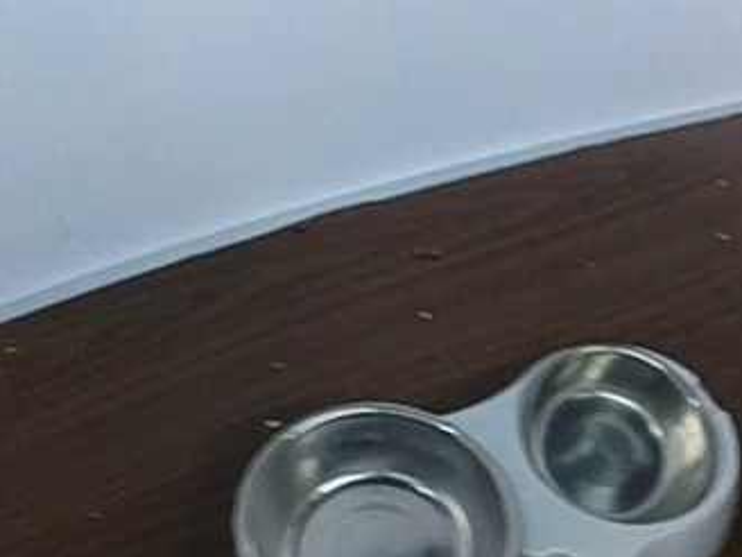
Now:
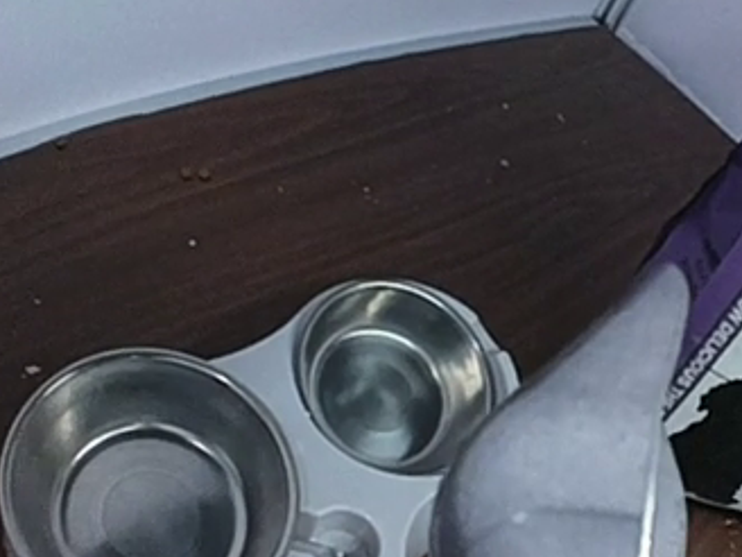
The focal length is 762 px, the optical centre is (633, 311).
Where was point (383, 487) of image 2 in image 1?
[601, 534]
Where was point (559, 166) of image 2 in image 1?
out of view
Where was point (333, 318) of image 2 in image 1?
[559, 380]
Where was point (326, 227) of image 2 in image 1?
[554, 300]
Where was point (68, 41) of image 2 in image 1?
[303, 134]
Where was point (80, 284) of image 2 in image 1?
[320, 349]
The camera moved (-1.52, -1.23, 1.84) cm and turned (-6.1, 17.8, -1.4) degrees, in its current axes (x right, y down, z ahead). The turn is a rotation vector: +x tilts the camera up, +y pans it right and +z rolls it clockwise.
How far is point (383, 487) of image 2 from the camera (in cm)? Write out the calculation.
Match in image 1: (601, 534)
Lens distortion: too large to triangulate
Estimated depth ≈ 35.1 cm
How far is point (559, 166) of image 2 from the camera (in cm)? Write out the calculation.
Match in image 1: out of view, so can't triangulate
Estimated depth ≈ 67.7 cm
